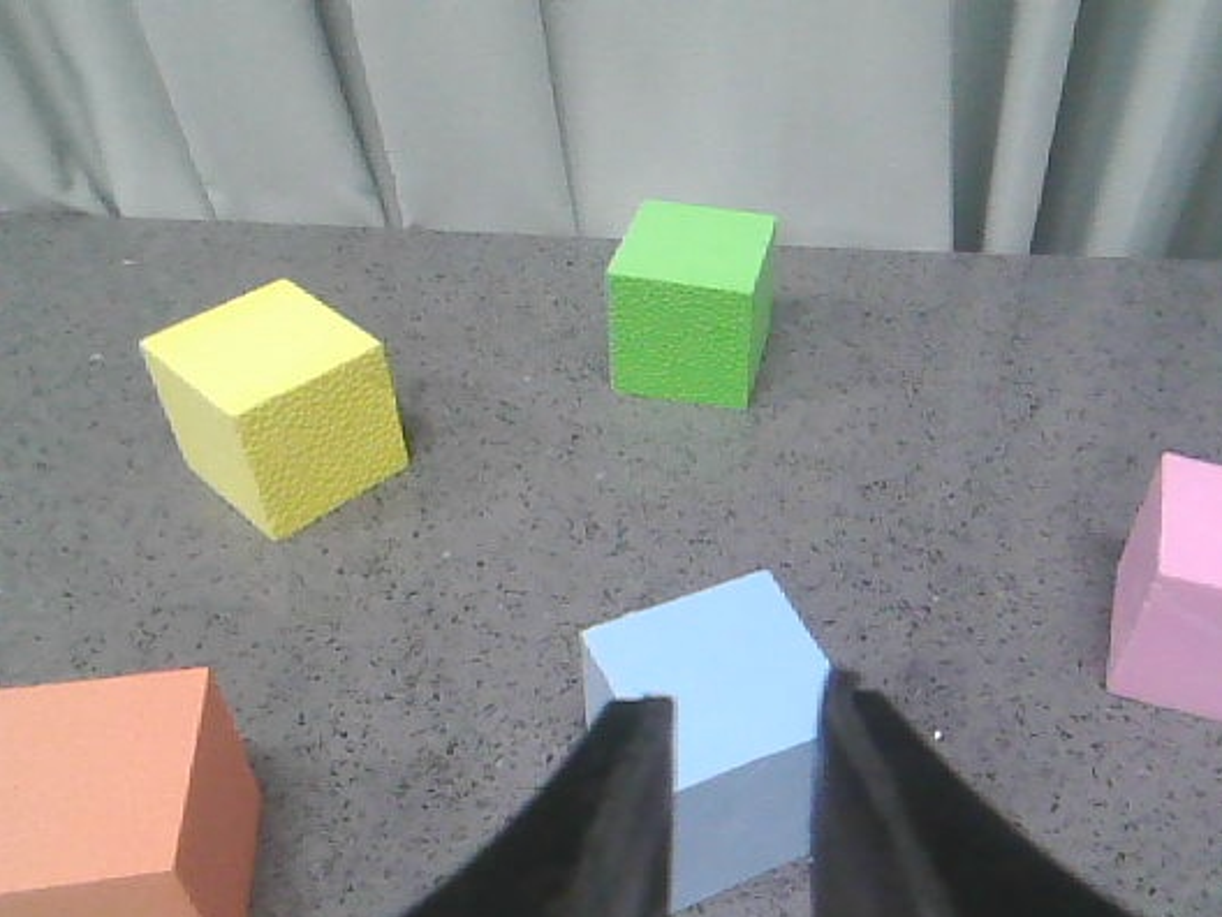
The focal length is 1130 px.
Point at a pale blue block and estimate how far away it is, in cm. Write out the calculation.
Location: (727, 649)
Opposite edges: (671, 604), (780, 862)
Size in pixels = √((780 - 671)² + (862 - 604)²) = 280 px
True size ≈ 8.2 cm
Distance = focal length × true size / size in pixels = 1130 × 8.2 / 280 = 33.1 cm
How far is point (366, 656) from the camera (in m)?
0.39
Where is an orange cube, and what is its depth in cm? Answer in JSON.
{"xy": [126, 788], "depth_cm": 27.7}
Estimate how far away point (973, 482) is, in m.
0.46
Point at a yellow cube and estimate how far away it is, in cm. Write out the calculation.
Location: (276, 392)
Opposite edges: (238, 297), (329, 510)
Size in pixels = √((329 - 238)² + (510 - 297)²) = 232 px
True size ≈ 8.6 cm
Distance = focal length × true size / size in pixels = 1130 × 8.6 / 232 = 41.9 cm
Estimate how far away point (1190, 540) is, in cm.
35.8
